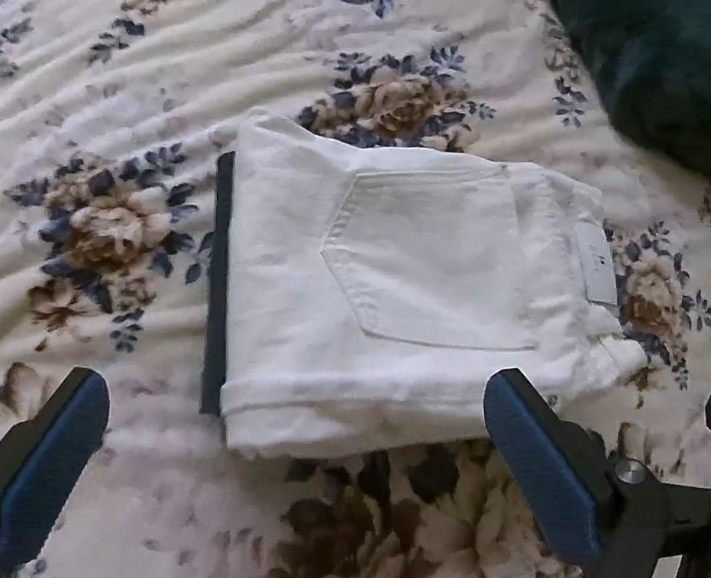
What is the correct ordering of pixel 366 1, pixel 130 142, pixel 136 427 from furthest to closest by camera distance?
1. pixel 366 1
2. pixel 130 142
3. pixel 136 427

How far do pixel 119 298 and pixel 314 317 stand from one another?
0.635 ft

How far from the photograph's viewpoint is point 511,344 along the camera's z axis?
280mm

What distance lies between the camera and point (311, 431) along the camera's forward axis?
0.230 m

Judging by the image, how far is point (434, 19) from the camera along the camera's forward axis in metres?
0.521

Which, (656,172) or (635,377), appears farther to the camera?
(656,172)

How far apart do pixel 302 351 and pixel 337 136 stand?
26.7 cm

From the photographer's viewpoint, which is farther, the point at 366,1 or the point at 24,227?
the point at 366,1

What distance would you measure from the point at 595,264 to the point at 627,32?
386mm

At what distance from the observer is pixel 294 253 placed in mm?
279

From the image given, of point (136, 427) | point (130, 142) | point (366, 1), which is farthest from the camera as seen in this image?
point (366, 1)

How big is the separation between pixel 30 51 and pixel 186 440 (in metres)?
0.481

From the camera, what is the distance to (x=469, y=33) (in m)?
0.525

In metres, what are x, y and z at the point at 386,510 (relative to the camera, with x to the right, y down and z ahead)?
(0.029, 0.178, 0.346)

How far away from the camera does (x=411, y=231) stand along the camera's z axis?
0.303m

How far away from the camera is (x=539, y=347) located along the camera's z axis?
279mm

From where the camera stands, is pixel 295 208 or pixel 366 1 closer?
pixel 295 208

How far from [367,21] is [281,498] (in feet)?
1.696

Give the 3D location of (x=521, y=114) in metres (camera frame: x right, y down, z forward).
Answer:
(0.200, -0.197, 0.496)

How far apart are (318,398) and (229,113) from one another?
318 millimetres

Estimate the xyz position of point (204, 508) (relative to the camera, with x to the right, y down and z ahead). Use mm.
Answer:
(-109, 171, 317)

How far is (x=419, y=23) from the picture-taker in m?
0.514

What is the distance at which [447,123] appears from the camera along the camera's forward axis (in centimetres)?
47.2
